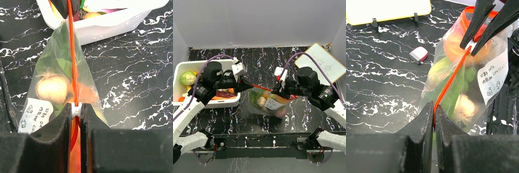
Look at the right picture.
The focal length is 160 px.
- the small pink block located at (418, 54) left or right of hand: left
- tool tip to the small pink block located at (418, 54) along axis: 32.4cm
